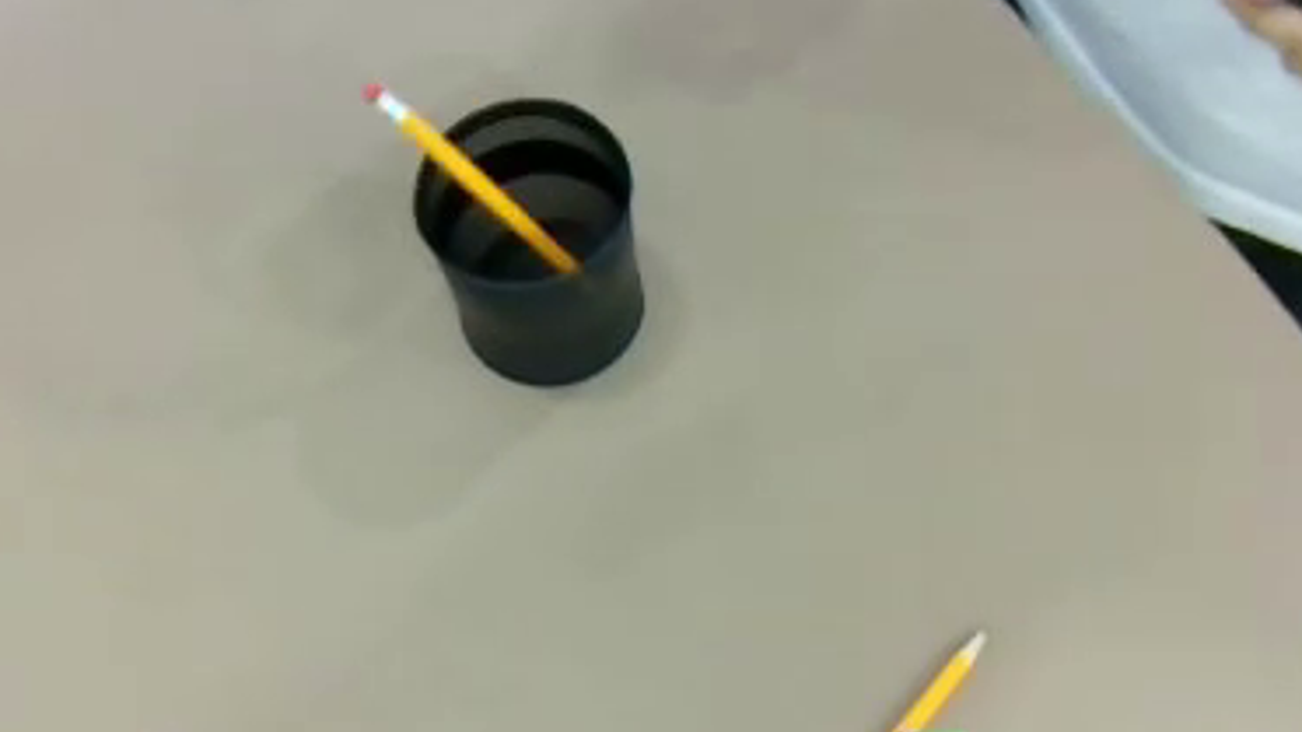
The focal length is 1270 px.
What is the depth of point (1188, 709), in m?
0.461
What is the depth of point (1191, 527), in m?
0.487
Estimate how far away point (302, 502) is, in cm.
54.2
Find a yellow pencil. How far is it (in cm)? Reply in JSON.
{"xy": [953, 674], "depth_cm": 47.5}
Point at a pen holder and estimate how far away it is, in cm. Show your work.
Pixel: (540, 323)
Endpoints: (514, 104), (540, 383)
Size in pixels = sqrt((540 - 514)**2 + (383 - 104)**2) = 280 px
True size ~ 11.8 cm
Distance from the camera = focal length * true size / size in pixels = 1270 * 11.8 / 280 = 53.5 cm
